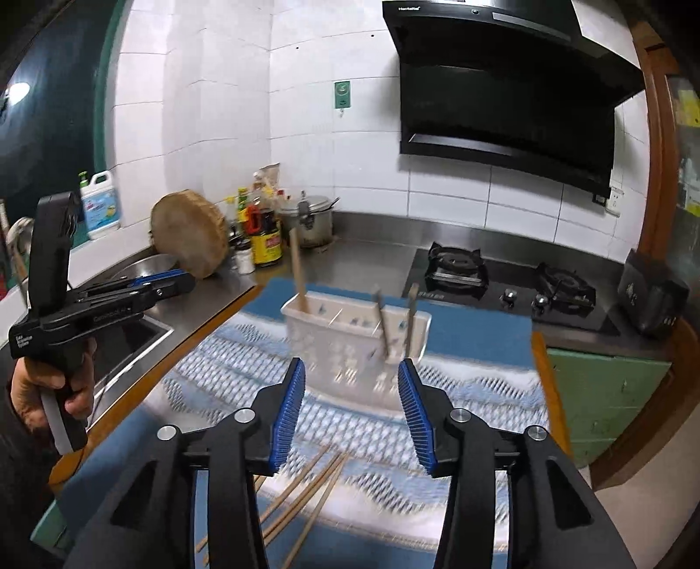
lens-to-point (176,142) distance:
0.753 meters
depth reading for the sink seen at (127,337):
0.540 meters
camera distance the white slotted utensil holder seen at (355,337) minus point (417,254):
-0.683 meters
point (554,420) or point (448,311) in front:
point (554,420)
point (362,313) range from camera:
0.382 meters
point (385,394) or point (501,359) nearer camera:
point (385,394)
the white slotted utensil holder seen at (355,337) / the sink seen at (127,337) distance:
0.645 meters
